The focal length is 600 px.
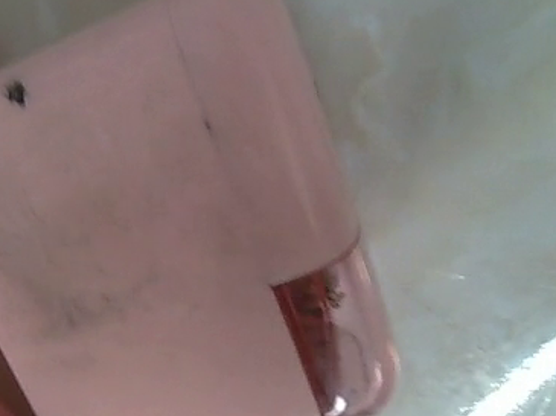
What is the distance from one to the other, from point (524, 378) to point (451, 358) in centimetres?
1.9

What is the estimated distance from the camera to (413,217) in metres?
0.144

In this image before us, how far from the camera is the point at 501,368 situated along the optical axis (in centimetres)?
15.3

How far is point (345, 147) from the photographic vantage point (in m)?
0.141

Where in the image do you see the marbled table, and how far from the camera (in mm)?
[521, 112], 137 mm

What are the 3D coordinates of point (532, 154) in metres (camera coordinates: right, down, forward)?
(0.056, -0.011, 0.139)

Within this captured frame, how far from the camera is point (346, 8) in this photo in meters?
0.133

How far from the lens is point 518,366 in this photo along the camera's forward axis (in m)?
0.152

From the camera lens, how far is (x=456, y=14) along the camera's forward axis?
0.435 feet

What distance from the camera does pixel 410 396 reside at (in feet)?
0.512

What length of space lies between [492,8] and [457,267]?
5.7 centimetres

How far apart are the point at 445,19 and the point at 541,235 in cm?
5.4

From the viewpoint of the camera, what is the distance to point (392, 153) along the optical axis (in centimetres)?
14.1

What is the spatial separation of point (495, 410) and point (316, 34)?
0.341 feet

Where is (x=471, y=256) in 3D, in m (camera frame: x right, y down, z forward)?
(0.045, 0.012, 0.146)

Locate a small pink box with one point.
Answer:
[140,264]
